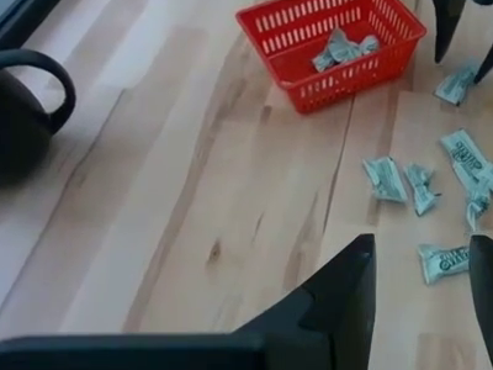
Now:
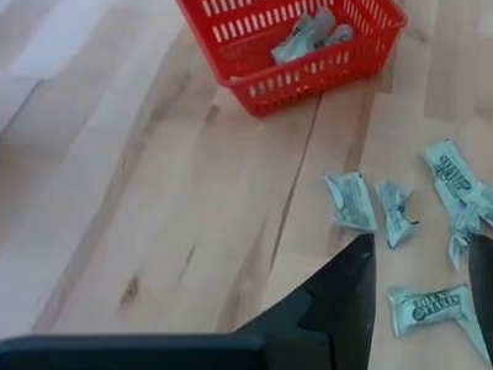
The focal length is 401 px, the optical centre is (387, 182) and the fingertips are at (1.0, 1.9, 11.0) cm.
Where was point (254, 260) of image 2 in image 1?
[310, 227]
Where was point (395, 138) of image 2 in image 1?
[417, 129]
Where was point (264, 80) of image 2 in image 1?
[312, 84]
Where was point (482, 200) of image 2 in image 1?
[492, 176]
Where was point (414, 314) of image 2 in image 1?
[441, 265]
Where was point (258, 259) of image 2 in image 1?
[312, 226]
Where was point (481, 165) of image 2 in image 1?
[489, 149]
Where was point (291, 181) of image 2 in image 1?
[335, 165]
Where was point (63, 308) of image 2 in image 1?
[163, 267]
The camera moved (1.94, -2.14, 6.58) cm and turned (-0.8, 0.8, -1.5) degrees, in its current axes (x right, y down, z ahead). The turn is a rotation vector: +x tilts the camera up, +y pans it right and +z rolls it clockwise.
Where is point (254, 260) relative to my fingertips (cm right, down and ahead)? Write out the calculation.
In image 1: (310, 227)
Lens distortion: small
With the camera's turn undone = (310, 227) rotated by (0.8, -0.8, 1.5) degrees = (303, 219)
Shift in x = 303 - 254 = 49 px
Pixels from centre = 303 - 387 = -84 px
Depth = (focal length · move right - pixels from centre · move ahead) / shift = (401 · 1.94 - (-84) · 6.58) / 49 = (777.94 - (-552.72)) / 49 = 1330.66 / 49 = 27.2 cm
Right of the camera = (x - centre x) · depth / focal length = (254 - 387) · 27.2 / 401 = -9.0 cm
Down from the camera = (y - centre y) · depth / focal length = (260 - 182) · 27.2 / 401 = 5.3 cm
Offset = (right, down, depth) - fingertips = (-9.0, 5.3, 27.2) - (1.0, 1.9, 11.0) = (-10.0, 3.4, 16.2) cm
Between the fingers? no
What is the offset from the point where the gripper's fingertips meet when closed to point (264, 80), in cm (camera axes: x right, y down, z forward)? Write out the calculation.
In image 1: (312, 84)
Lens distortion: small
With the camera's turn undone = (312, 84) rotated by (0.8, -0.8, 1.5) degrees = (309, 76)
Shift in x = 309 - 264 = 45 px
Pixels from centre = 309 - 387 = -78 px
Depth = (focal length · move right - pixels from centre · move ahead) / shift = (401 · 1.94 - (-78) · 6.58) / 45 = (777.94 - (-513.24)) / 45 = 1291.18 / 45 = 28.7 cm
Right of the camera = (x - centre x) · depth / focal length = (264 - 387) · 28.7 / 401 = -8.8 cm
Down from the camera = (y - centre y) · depth / focal length = (80 - 182) · 28.7 / 401 = -7.3 cm
Offset = (right, down, depth) - fingertips = (-8.8, -7.3, 28.7) - (1.0, 1.9, 11.0) = (-9.8, -9.2, 17.7) cm
Between the fingers? no
